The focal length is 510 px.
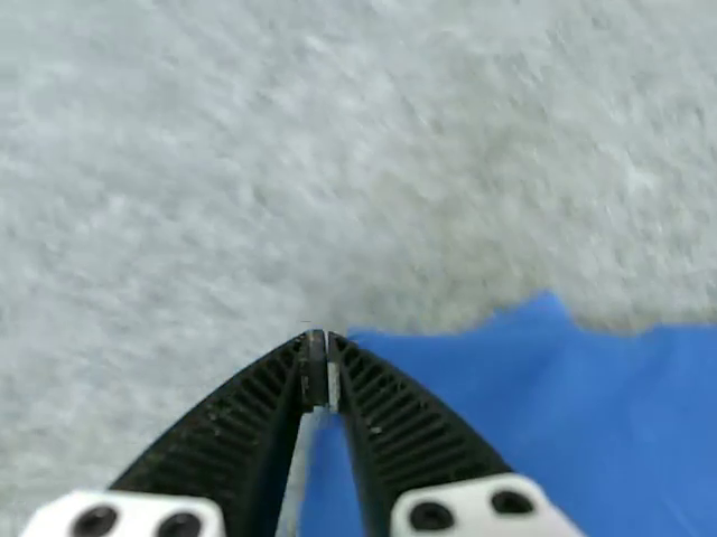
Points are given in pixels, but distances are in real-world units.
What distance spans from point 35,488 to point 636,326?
0.635ft

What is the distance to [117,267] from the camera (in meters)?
0.15

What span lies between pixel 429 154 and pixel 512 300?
0.184ft

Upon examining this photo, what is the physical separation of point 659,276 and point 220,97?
0.536 ft

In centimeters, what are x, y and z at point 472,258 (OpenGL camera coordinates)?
(4.2, 0.1, -16.8)

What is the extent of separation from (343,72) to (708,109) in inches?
5.66

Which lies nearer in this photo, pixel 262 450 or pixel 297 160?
pixel 262 450

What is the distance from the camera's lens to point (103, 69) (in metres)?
0.16

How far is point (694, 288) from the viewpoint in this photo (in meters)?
0.18

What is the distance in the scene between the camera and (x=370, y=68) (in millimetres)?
176

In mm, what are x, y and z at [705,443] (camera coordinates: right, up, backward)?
(124, -62, -175)

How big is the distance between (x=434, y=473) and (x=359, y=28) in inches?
5.91

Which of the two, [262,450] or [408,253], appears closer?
[262,450]

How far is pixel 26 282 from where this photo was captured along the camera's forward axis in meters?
0.15

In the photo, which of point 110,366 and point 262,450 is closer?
point 262,450

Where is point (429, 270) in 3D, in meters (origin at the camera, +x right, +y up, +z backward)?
(0.028, -0.002, -0.165)

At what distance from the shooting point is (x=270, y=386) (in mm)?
111

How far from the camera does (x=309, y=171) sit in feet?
0.55

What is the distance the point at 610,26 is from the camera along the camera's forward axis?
194mm

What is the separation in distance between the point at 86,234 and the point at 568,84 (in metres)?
0.17

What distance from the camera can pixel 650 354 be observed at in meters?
0.17
